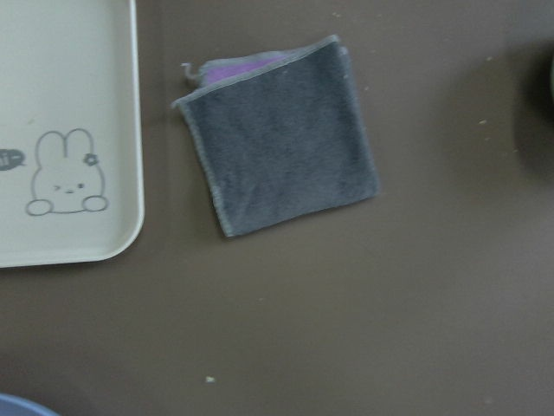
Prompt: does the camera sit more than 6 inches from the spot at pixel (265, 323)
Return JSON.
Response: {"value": true}

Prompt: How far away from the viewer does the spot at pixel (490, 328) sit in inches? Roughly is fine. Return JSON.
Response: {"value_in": 12}

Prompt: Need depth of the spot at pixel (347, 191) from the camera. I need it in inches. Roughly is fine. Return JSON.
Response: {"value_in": 12}

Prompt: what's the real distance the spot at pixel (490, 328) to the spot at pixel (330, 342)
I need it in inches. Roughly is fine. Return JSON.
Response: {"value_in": 5}

